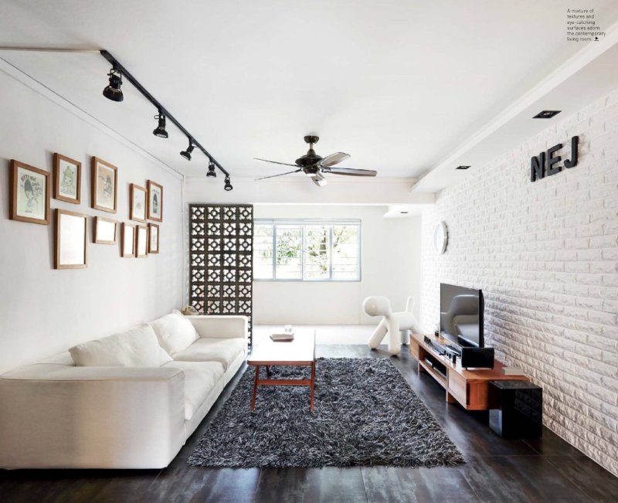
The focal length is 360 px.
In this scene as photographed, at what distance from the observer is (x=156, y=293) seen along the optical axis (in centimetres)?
441

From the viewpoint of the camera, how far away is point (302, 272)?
755cm

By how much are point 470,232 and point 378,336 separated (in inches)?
81.6

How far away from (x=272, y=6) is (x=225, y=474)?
261 centimetres

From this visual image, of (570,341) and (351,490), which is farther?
(570,341)

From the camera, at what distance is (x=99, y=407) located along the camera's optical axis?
7.25 feet

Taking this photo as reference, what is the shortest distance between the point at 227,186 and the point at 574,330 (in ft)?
13.4

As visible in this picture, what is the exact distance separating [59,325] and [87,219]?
89 centimetres

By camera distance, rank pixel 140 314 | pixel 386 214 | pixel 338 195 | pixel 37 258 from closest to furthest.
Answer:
pixel 37 258 < pixel 140 314 < pixel 338 195 < pixel 386 214

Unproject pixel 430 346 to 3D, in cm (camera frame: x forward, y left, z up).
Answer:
(400, -135, -106)

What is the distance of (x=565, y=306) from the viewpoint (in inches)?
104

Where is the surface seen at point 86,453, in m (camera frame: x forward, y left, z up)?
(2.22, 1.37, -1.24)

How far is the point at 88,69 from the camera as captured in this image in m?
2.29

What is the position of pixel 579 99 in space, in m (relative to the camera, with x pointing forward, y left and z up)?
(2.32, -1.75, 0.98)

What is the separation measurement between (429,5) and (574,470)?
2.82 metres

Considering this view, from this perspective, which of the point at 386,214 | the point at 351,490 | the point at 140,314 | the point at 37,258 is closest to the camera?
the point at 351,490

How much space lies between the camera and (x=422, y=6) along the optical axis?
5.49 ft

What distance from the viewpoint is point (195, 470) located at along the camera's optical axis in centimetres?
227

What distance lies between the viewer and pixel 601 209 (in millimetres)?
2334

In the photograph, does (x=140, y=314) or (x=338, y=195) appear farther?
(x=338, y=195)

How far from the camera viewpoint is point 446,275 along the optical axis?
197 inches

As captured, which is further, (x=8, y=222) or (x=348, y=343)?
(x=348, y=343)

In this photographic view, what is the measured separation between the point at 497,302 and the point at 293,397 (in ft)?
7.25
